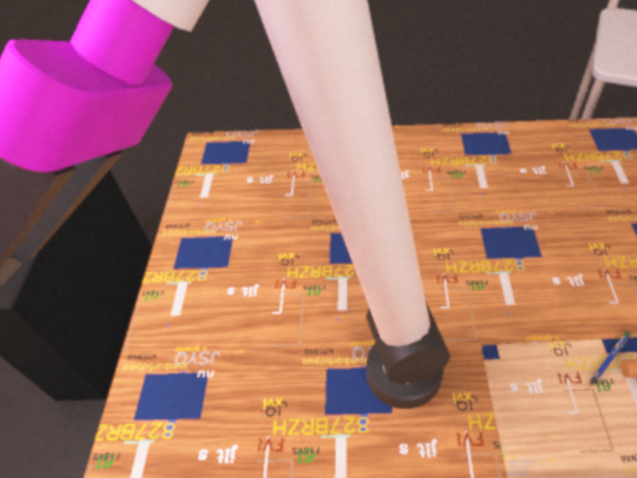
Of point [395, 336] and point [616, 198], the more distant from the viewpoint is point [616, 198].
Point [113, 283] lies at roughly 154.0 centimeters from the camera.
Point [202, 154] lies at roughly 107.7 centimeters from the camera.
